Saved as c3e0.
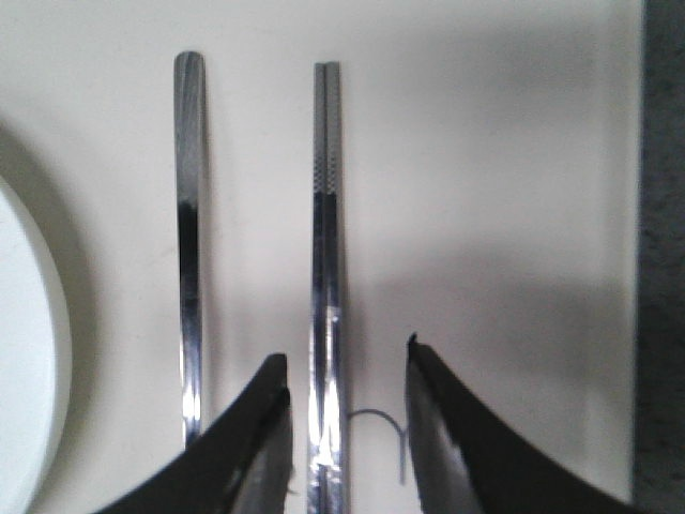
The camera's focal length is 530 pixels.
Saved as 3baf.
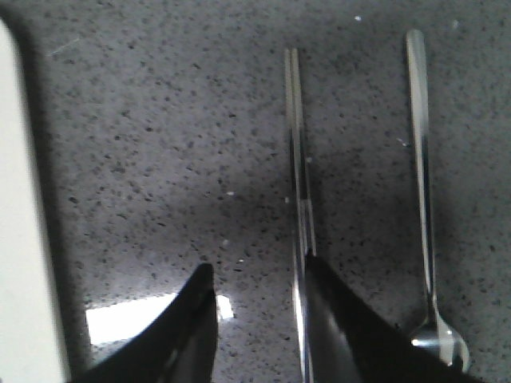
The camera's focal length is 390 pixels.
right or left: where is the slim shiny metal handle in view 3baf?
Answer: Right
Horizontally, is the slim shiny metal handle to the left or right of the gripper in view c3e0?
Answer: Left
